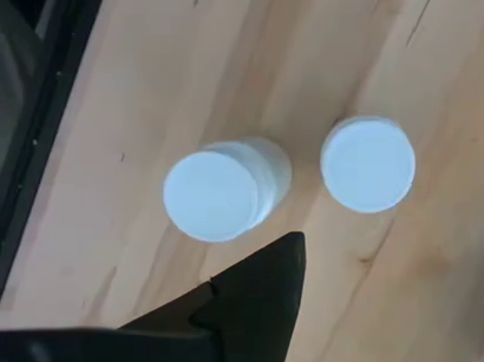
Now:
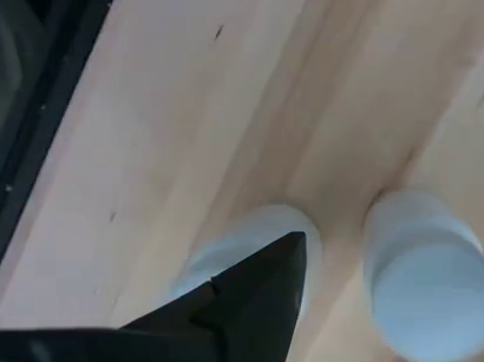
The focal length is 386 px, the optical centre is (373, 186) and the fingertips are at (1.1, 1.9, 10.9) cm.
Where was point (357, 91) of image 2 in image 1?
[310, 39]
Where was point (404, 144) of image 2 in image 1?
[351, 80]
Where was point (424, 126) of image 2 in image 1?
[364, 65]
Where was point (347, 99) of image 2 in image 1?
[303, 46]
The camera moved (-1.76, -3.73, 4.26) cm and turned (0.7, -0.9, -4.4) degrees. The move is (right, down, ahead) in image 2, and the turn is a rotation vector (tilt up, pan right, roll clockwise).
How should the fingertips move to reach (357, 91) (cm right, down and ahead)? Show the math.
Match in image 1: (310, 39)
Lens distortion: small
With the camera's turn undone = (310, 39) rotated by (-0.7, 0.9, 4.4) degrees = (328, 41)
Parallax in y = 41 − 91 = -50 px
Pixels from centre = 41 − 186 = -145 px
Depth = (focal length × move down − pixels from centre × move ahead) ÷ parallax = (386 × (-3.73) − (-145) × 4.26) ÷ (-50) = (-1439.78 − (-617.7)) ÷ (-50) = -822.08 ÷ (-50) = 16.4 cm
Right of the camera = (x − centre x) × depth ÷ focal length = (357 − 373) × 16.4 ÷ 386 = -0.7 cm
Down from the camera = (y − centre y) × depth ÷ focal length = (91 − 186) × 16.4 ÷ 386 = -4.0 cm
From the fingertips = (right, down, depth) − fingertips = (-0.7, -4.0, 16.4) − (1.1, 1.9, 10.9) = (-1.8, -5.9, 5.5) cm
Would the fingertips close on that exact spot? no
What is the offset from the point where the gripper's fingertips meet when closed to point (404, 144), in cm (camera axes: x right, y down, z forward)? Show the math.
Match in image 1: (351, 80)
Lens distortion: small
With the camera's turn undone = (351, 80) rotated by (-0.7, 0.9, 4.4) degrees = (365, 84)
Parallax in y = 84 − 144 = -60 px
Pixels from centre = 84 − 186 = -102 px
Depth = (focal length × move down − pixels from centre × move ahead) ÷ parallax = (386 × (-3.73) − (-102) × 4.26) ÷ (-60) = (-1439.78 − (-434.52)) ÷ (-60) = -1005.26 ÷ (-60) = 16.8 cm
Right of the camera = (x − centre x) × depth ÷ focal length = (404 − 373) × 16.8 ÷ 386 = 1.3 cm
Down from the camera = (y − centre y) × depth ÷ focal length = (144 − 186) × 16.8 ÷ 386 = -1.8 cm
From the fingertips = (right, down, depth) − fingertips = (1.3, -1.8, 16.8) − (1.1, 1.9, 10.9) = (0.2, -3.7, 5.9) cm
Would the fingertips close on that exact spot? no
